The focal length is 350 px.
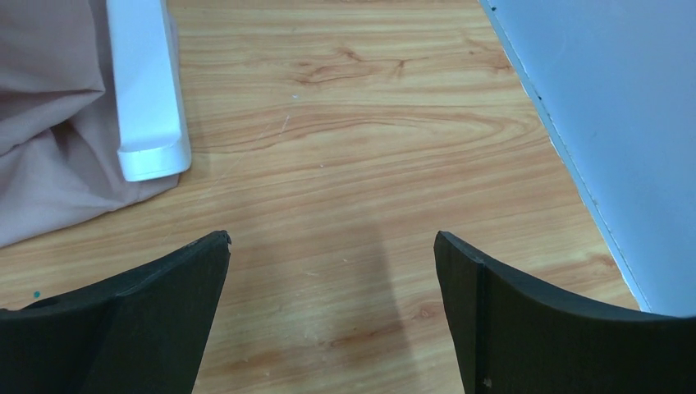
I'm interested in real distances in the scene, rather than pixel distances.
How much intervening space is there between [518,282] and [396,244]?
0.12m

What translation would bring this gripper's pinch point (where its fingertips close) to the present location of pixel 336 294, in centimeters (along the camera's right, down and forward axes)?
(0.1, 3.3, 3.8)

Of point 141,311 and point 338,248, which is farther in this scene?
point 338,248

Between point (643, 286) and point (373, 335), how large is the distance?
24.0 centimetres

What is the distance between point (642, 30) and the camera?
0.25m

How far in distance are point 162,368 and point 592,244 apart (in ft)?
0.86

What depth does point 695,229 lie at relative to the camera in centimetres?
24.4

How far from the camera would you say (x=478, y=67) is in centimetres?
28.1

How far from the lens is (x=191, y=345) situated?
0.11m

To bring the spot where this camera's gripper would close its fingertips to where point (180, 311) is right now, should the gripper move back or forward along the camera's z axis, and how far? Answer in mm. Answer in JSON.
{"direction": "back", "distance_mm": 43}

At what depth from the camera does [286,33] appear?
24.9 cm

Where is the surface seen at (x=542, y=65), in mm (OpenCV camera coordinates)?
(185, -122, 328)

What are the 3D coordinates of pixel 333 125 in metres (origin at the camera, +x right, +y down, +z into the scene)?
(-0.007, -0.045, 0.228)

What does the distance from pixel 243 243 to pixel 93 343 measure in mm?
117

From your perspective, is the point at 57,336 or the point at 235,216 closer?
the point at 57,336

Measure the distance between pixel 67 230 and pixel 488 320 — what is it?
0.623 feet

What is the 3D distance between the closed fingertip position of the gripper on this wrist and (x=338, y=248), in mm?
50

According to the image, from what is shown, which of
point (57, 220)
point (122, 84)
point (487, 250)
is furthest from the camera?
point (487, 250)

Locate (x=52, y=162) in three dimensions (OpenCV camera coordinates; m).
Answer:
(-0.130, -0.014, 0.156)

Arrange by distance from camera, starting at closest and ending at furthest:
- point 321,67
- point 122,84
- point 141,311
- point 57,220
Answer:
1. point 141,311
2. point 57,220
3. point 122,84
4. point 321,67

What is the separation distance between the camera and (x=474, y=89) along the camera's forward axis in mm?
271

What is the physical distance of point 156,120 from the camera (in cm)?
17.9

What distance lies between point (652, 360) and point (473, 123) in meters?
0.23

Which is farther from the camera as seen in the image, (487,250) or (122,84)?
(487,250)

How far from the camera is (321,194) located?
208 mm

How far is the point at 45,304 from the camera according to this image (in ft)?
0.25

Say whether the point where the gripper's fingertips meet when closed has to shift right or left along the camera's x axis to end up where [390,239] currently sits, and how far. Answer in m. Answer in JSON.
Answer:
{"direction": "right", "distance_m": 0.033}
